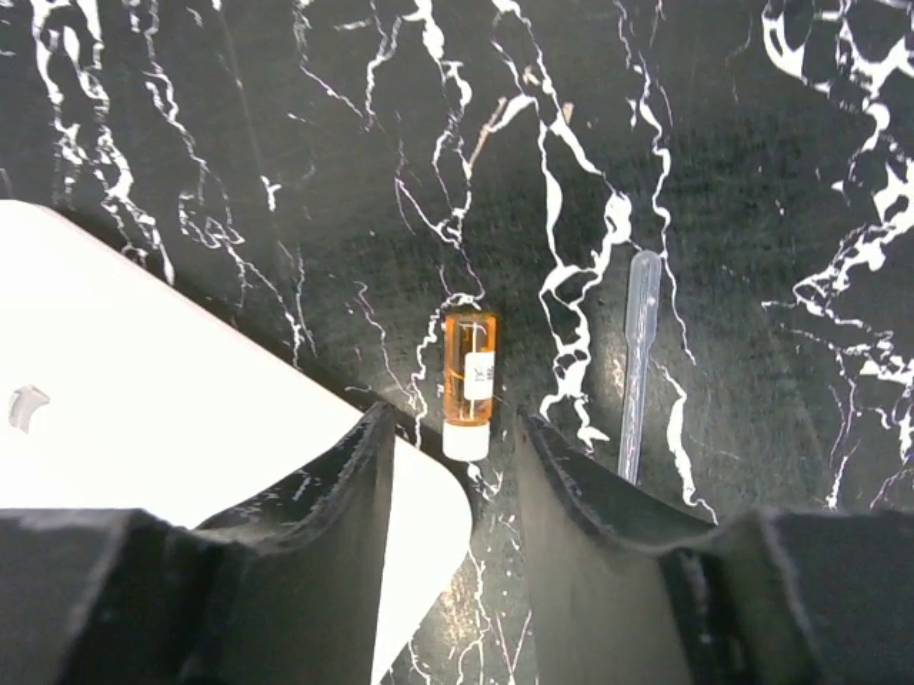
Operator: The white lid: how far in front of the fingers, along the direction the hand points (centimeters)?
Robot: 4.4 centimetres
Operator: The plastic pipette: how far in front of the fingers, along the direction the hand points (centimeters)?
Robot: 9.5 centimetres
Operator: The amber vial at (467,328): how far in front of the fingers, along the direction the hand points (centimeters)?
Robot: 8.0 centimetres
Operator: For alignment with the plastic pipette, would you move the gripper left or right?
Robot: Right
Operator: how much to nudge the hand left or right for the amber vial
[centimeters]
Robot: Right by 0.4 centimetres
